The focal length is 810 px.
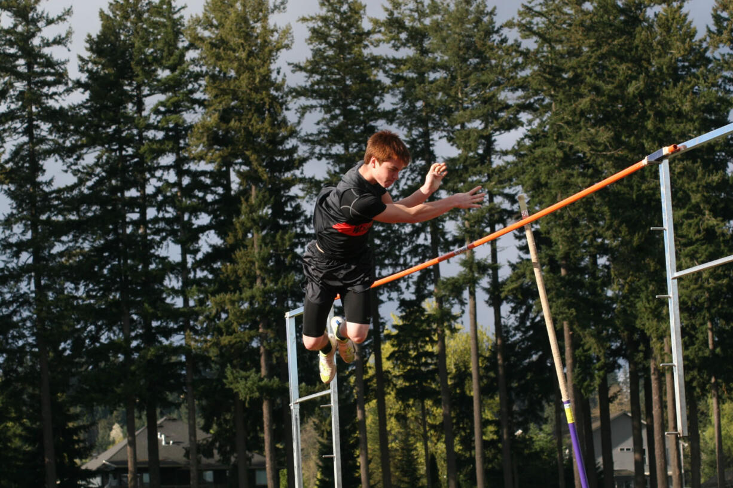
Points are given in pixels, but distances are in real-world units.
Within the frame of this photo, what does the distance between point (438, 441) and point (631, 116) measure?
58.2 ft

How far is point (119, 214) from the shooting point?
2509 cm

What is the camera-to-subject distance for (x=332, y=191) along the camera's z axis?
221 inches

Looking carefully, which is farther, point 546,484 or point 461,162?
point 546,484

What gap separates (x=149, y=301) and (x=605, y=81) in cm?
1540

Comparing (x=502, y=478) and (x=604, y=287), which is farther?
(x=502, y=478)

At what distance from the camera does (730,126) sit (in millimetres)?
5723

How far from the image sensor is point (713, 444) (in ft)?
141

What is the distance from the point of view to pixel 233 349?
24297mm

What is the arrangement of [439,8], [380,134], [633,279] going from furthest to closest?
[439,8]
[633,279]
[380,134]

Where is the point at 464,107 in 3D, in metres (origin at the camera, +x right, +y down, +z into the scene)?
(3.38, -4.72, 27.94)

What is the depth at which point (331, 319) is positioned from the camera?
7094 millimetres

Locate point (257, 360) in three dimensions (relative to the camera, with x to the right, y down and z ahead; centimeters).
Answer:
(-341, 366, 2536)

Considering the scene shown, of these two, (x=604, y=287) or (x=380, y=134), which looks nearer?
(x=380, y=134)

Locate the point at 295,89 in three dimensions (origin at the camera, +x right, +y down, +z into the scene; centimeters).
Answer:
(-231, -501, 2612)

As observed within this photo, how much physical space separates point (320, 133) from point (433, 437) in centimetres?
1603

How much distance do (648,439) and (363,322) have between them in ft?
87.3

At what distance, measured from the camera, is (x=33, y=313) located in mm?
23141

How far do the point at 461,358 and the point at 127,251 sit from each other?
1640cm

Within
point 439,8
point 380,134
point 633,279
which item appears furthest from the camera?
point 439,8

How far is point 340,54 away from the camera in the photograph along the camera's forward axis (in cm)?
2661

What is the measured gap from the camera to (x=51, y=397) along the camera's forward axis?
84.0 ft

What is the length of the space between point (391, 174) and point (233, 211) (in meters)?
21.2
